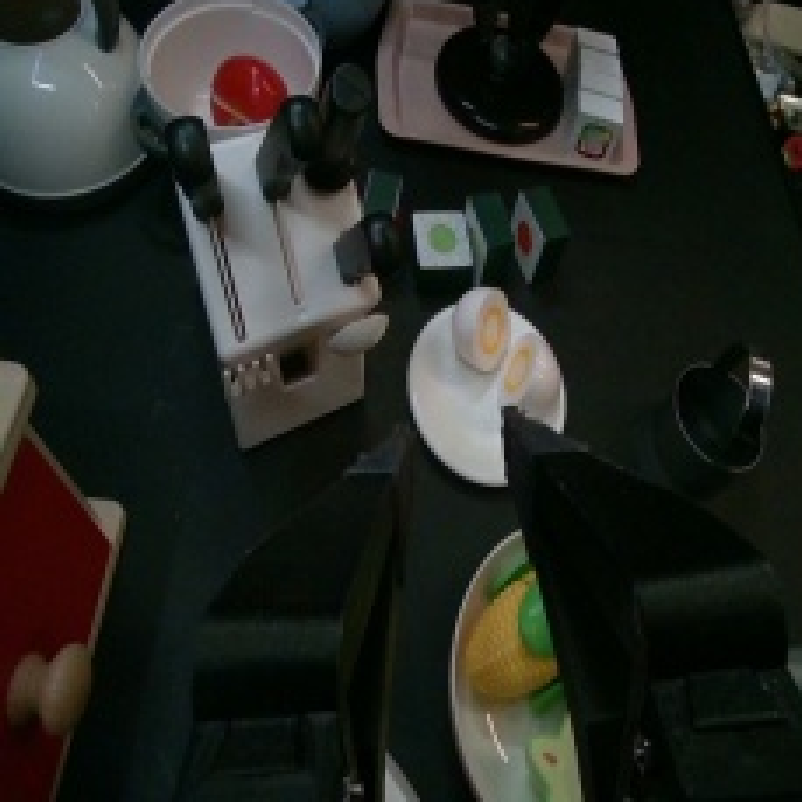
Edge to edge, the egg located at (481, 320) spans 1.4 in.
